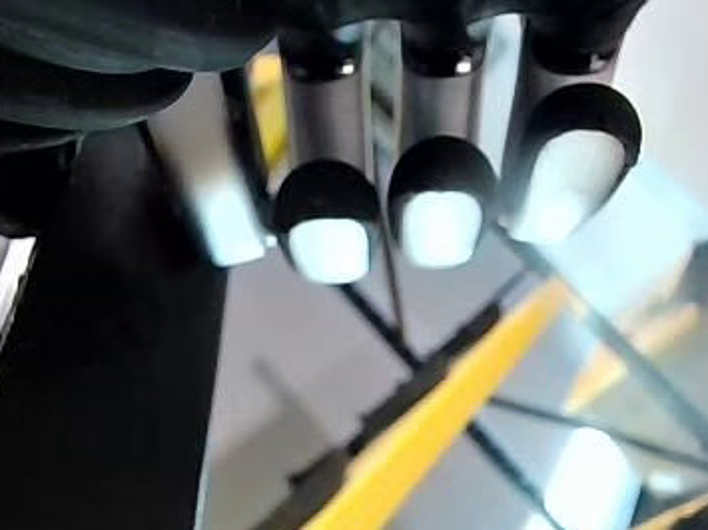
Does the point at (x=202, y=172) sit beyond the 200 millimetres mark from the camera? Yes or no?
No
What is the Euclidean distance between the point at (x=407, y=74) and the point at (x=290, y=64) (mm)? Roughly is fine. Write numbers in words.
Twenty-one millimetres
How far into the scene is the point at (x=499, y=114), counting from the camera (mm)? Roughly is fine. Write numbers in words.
One hundred sixteen millimetres
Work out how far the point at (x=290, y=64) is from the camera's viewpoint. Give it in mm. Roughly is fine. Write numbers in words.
One hundred eight millimetres
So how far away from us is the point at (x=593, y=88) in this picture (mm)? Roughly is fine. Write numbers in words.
One hundred two millimetres
